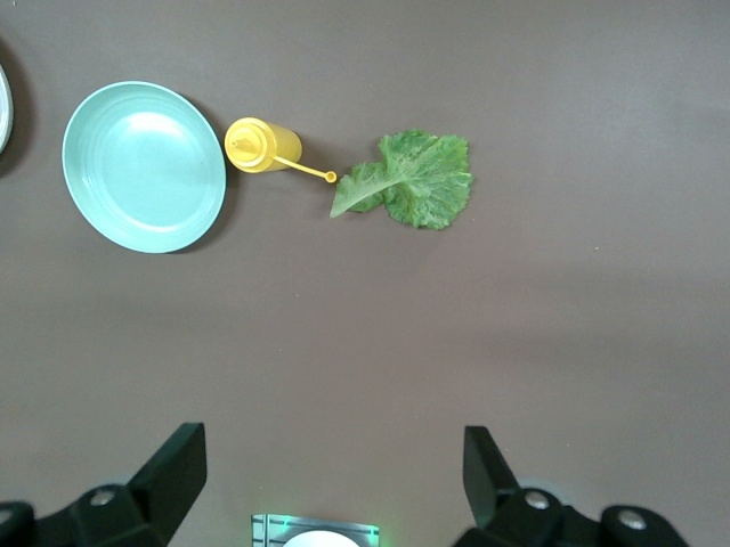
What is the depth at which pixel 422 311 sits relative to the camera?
1.891ft

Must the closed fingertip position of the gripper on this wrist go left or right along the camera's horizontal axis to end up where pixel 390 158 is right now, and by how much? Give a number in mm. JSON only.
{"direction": "right", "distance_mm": 37}

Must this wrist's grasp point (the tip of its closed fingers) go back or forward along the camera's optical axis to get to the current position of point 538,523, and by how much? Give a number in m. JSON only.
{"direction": "back", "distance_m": 0.067}

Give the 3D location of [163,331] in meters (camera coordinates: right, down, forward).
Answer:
(-0.280, 0.077, 0.603)

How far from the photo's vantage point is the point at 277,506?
2.202ft

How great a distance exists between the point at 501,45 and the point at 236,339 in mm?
488

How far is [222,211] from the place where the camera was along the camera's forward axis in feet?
1.821

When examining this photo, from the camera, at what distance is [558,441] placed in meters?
0.616

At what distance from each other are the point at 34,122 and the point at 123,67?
0.447 ft

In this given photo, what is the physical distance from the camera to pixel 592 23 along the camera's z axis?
47.8 cm

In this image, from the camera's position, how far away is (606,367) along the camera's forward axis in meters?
0.584

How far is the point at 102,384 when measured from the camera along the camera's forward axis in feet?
2.070

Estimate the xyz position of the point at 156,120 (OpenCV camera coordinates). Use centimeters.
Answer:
(-25.1, -18.5, 52.2)

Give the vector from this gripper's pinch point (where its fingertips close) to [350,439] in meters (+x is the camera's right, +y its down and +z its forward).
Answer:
(-0.014, 0.176, 0.469)

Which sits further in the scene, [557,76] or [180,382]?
[180,382]

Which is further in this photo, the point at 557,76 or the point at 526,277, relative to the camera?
the point at 526,277

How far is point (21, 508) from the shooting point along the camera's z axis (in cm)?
10.8

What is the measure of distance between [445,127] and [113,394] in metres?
0.588

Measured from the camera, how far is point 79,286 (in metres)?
0.593

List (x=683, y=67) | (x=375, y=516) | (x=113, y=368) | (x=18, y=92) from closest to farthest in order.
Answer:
(x=683, y=67) < (x=18, y=92) < (x=113, y=368) < (x=375, y=516)

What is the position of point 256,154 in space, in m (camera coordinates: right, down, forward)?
(-0.098, -0.106, 0.386)

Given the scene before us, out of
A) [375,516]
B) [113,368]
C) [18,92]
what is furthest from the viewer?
[375,516]

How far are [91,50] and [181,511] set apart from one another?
1.882 feet

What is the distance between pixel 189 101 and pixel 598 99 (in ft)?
1.557

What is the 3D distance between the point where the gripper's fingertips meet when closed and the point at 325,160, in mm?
420

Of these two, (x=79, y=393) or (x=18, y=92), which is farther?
(x=79, y=393)

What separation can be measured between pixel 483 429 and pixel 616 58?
50.9 cm
